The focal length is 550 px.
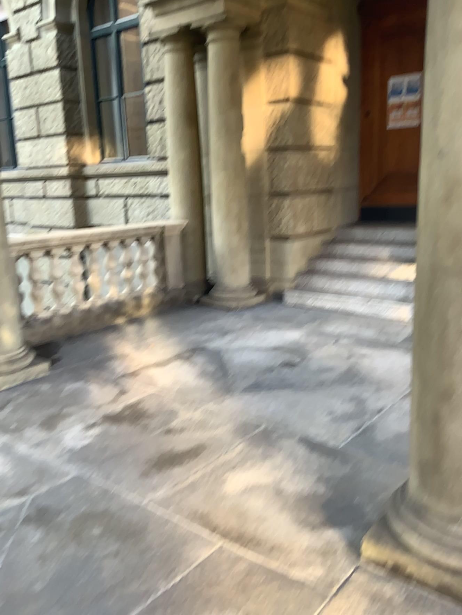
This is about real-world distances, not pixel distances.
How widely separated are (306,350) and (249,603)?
2771mm

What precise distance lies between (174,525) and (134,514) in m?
0.20

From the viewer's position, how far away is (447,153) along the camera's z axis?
5.64 feet

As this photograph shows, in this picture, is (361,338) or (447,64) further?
(361,338)

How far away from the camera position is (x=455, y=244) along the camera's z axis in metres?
1.76

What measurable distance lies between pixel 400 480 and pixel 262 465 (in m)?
0.68

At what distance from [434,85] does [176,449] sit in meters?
2.20

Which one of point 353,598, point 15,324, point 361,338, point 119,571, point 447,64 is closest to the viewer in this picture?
point 447,64

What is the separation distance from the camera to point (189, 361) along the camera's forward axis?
4.48m

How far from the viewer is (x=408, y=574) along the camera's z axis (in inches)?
79.9

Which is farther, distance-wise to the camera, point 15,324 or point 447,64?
point 15,324

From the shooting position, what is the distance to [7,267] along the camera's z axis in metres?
4.19

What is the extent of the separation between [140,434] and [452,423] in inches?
75.4

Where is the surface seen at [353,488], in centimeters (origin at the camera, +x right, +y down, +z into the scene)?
(58, 86, 262)

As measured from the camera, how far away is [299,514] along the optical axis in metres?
2.44

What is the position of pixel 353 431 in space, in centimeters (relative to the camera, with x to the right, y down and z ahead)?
(71, 71, 318)

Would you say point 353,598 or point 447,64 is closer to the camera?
point 447,64

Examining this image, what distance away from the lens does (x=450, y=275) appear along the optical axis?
5.90ft

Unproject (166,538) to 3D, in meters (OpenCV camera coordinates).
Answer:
(-0.27, 0.96, 2.31)

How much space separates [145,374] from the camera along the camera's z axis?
4.24 metres

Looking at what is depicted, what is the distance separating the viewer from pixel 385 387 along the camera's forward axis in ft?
12.5

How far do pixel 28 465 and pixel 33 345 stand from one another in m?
2.14

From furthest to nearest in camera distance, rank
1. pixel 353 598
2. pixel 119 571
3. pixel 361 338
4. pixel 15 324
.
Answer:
pixel 361 338 > pixel 15 324 > pixel 119 571 > pixel 353 598
